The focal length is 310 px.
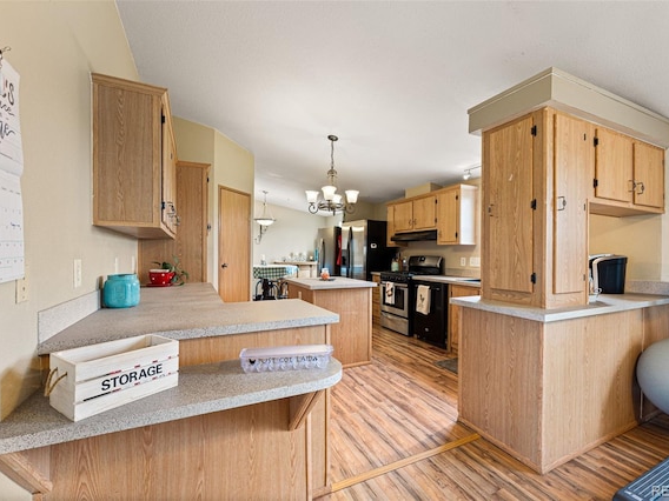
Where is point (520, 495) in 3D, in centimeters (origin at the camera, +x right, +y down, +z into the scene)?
(98, 129, 157)

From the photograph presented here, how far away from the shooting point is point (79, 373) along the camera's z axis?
854 millimetres

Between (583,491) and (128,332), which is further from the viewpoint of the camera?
(583,491)

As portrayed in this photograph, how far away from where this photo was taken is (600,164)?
2.04 metres

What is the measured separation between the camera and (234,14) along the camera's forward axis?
2.07 metres

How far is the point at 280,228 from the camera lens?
383 inches

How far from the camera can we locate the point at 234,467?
131 cm

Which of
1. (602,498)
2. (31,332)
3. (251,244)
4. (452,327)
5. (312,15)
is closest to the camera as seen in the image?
(31,332)

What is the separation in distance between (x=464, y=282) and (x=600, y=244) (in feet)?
4.49

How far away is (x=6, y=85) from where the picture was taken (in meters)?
0.88

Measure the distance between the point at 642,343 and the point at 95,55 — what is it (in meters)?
4.01

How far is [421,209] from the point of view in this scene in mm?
5020

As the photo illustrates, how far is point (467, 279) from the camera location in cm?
408

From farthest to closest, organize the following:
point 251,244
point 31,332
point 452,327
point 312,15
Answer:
point 251,244 > point 452,327 > point 312,15 > point 31,332

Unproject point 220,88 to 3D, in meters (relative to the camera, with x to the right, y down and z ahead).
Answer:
(-1.12, -1.61, 3.13)

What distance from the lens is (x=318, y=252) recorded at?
393 inches

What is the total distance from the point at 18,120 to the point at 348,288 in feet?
9.29

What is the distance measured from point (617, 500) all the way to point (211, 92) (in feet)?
13.9

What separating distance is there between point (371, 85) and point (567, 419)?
2.78m

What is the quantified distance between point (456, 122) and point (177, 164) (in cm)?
301

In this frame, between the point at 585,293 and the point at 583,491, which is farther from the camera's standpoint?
the point at 585,293

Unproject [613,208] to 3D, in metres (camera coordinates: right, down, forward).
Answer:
(2.18, -0.33, 2.29)

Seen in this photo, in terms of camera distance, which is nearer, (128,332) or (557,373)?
(128,332)
